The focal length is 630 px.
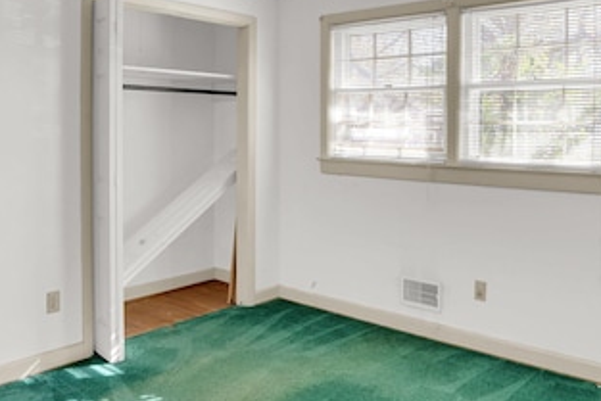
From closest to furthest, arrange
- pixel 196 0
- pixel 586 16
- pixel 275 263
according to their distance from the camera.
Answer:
1. pixel 586 16
2. pixel 196 0
3. pixel 275 263

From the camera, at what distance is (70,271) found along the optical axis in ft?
12.2

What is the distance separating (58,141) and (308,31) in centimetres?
203

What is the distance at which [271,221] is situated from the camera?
16.3 feet

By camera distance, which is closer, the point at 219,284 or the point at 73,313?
the point at 73,313

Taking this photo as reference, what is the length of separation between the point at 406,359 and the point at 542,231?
1100 millimetres

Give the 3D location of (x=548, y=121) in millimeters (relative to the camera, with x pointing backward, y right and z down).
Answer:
(-3511, 1417, -454)

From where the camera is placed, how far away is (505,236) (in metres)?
3.74

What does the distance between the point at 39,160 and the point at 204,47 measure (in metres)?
2.38

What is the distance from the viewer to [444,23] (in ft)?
12.9

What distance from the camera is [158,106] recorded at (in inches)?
203

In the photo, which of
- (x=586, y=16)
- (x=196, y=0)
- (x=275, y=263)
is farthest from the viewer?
(x=275, y=263)

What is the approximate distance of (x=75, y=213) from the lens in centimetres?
370

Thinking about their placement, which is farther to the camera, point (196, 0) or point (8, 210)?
point (196, 0)

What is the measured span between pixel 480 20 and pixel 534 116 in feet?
2.32

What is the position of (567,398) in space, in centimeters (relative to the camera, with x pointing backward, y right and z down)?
(-329, 137, 100)

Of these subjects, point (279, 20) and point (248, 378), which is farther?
point (279, 20)

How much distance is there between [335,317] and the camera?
15.1 ft

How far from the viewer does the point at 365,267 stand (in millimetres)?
4476

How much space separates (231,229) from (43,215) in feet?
7.42

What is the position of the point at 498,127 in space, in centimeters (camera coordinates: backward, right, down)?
(-374, 120, -45)

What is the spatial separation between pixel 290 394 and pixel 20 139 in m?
1.98

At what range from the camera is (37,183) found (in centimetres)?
352
